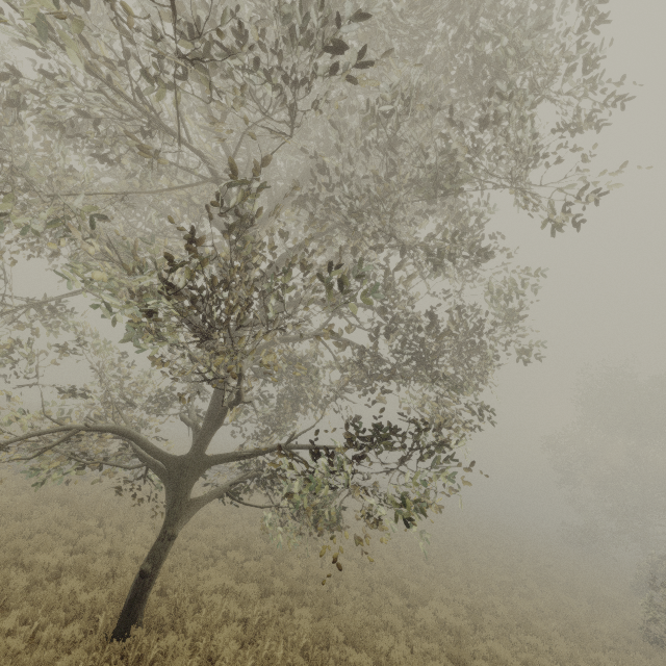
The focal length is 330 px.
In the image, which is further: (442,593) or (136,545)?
(442,593)

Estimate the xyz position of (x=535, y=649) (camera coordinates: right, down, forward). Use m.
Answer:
(6.60, 10.33, 10.85)

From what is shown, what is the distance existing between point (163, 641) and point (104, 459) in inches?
167

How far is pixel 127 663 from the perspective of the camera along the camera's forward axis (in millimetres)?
6172

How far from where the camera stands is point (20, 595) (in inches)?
289

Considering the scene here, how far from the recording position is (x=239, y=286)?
16.0ft

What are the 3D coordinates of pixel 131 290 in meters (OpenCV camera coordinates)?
(-3.22, -0.67, 5.32)

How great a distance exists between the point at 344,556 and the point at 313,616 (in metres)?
6.08

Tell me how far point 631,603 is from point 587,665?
43.7ft

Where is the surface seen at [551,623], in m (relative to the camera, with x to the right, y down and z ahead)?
(8.78, 11.71, 13.41)

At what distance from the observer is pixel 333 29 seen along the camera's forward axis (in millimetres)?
5246

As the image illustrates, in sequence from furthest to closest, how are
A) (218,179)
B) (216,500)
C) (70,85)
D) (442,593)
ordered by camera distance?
(216,500) > (442,593) > (218,179) > (70,85)

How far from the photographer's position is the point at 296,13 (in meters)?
3.40

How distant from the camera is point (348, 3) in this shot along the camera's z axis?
9.77 ft

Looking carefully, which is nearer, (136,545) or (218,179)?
(218,179)

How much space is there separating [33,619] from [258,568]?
18.8ft

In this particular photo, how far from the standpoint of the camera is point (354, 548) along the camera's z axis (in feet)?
52.7

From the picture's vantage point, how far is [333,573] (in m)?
12.2

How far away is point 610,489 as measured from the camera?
31188 millimetres

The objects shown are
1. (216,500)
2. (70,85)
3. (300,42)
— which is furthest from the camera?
(216,500)

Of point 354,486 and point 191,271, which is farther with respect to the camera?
point 354,486

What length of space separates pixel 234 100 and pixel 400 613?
1385 cm

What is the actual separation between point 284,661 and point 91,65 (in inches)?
438
